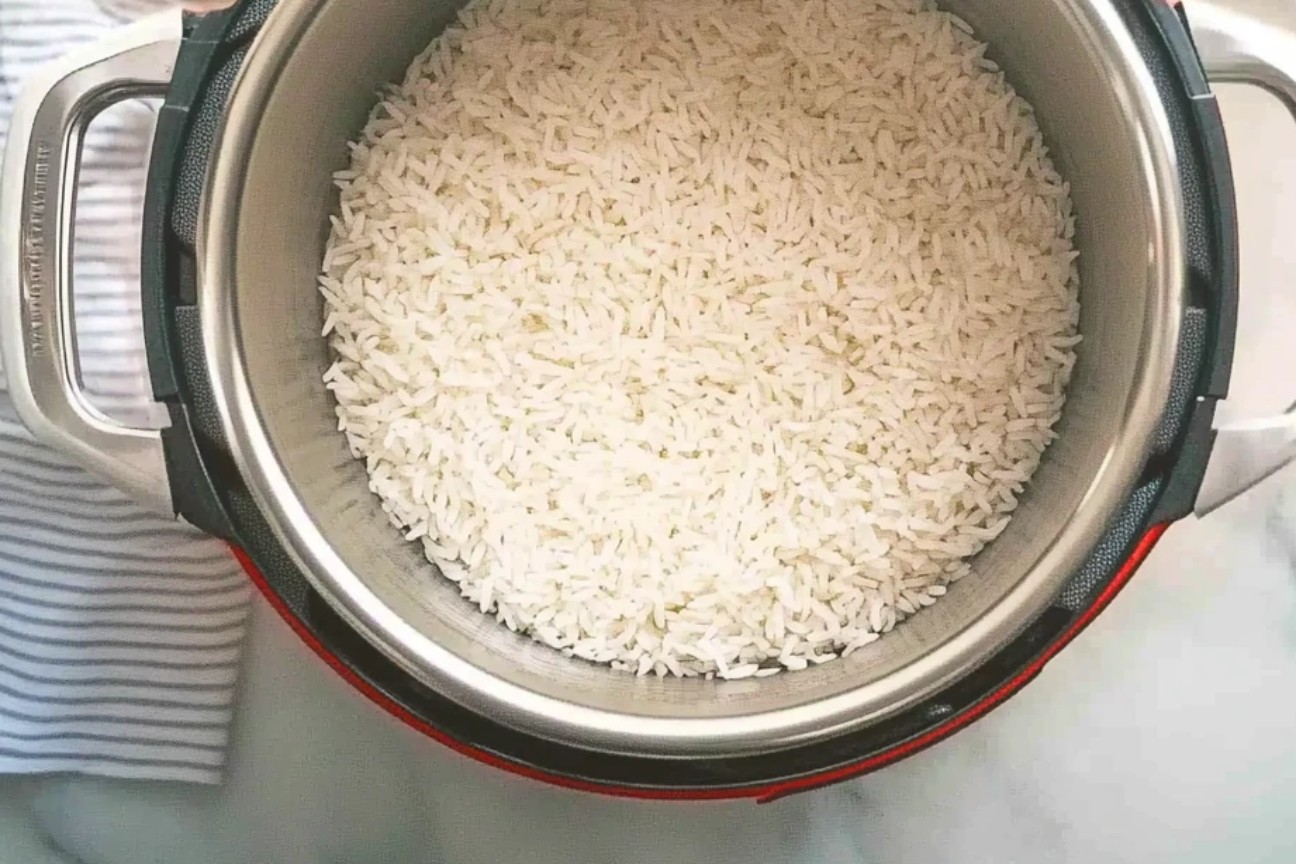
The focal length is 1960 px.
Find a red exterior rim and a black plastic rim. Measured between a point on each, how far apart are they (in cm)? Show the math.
Red exterior rim: at (974, 709), depth ≈ 47.3 cm
Black plastic rim: at (610, 771), depth ≈ 47.6 cm
Difference across the image ≈ 9.0 cm
Depth difference = 47.6 - 47.3 = 0.3 cm
Straight-line distance = sqrt(difference across the image^2 + depth difference^2) = sqrt(9.0^2 + 0.3^2) = 9.0 cm
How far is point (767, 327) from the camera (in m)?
0.537
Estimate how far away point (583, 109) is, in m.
0.550
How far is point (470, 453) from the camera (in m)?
0.530
